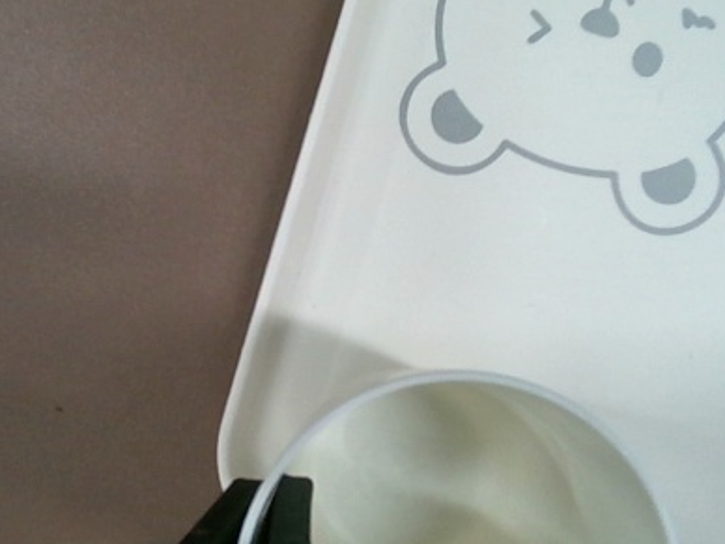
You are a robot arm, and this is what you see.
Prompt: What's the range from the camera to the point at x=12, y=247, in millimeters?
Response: 203

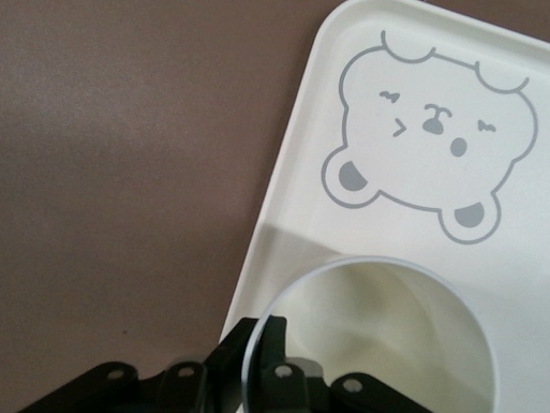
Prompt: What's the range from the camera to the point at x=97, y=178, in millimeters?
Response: 213

